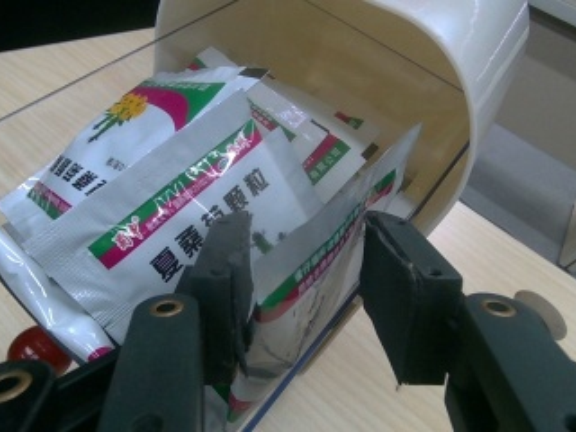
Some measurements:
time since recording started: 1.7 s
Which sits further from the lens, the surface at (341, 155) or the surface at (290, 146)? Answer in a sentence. Between the surface at (341, 155) and the surface at (290, 146), the one that lies farther from the camera is the surface at (341, 155).
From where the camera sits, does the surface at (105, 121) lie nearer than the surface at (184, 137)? no
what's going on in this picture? a black gripper is reaching toward some printed packets in a tipped-over container on a light wooden surface.
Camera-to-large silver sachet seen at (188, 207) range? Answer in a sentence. From the lens, the large silver sachet seen at (188, 207) is about 10.5 cm away.
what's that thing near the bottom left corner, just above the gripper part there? it's a shiny, round red object.
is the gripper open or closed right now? it's open, with a gap between its two fingers.
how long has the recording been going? it's been going for 1.7 s.
